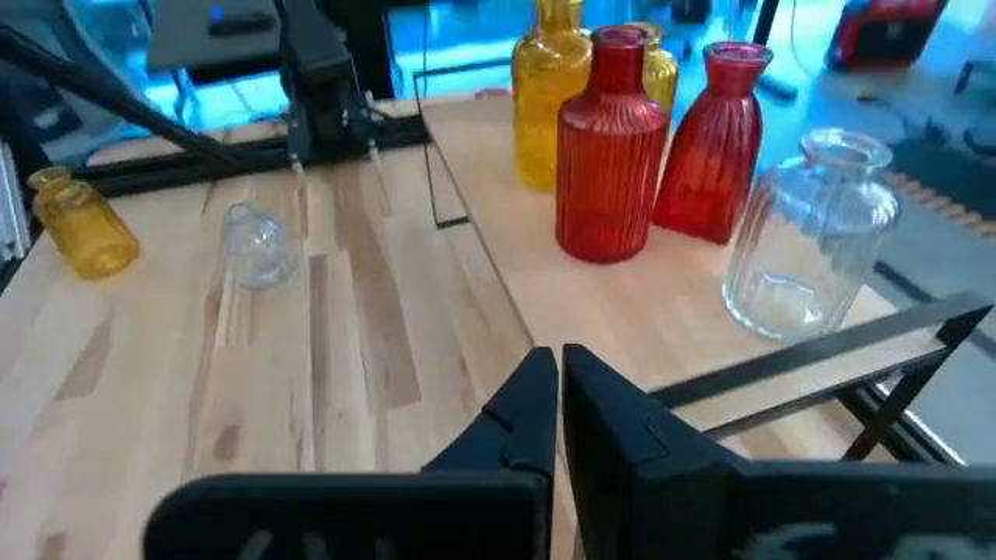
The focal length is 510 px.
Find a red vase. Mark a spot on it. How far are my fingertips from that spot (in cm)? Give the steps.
Where the fingertips would meet: at (557, 368), depth ≈ 10.9 cm
Red vase: at (613, 123), depth ≈ 26.4 cm
Forward = object depth - fingertip depth = 26.4 - 10.9 = 15.5 cm
Right of the fingertips ≈ 4.5 cm
Down from the fingertips ≈ -10.1 cm
Straight-line distance = sqrt(forward^2 + right^2 + down^2) = sqrt(15.5^2 + 4.5^2 + (-10.1)^2) = 19.0 cm
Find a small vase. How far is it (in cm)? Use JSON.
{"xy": [659, 63], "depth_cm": 35.2}
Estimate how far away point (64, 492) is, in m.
0.366
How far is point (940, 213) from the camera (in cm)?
207.5
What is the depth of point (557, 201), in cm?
31.7
